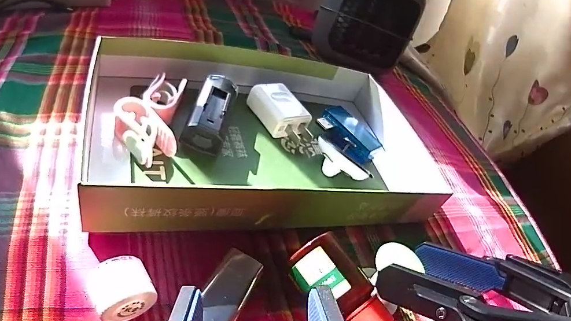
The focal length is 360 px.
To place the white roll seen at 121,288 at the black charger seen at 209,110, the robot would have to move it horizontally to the right in the image.
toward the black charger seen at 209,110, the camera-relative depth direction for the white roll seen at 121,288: farther
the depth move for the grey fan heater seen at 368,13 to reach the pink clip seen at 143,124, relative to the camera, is closer
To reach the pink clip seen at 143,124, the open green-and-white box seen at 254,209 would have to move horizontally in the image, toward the left.
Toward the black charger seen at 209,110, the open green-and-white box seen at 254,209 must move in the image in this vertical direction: up.
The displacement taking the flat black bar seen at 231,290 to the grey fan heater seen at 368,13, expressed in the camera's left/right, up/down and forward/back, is 13.9 cm right, 25.1 cm up and 18.0 cm forward.
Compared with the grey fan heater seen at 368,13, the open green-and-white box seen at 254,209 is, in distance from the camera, closer.
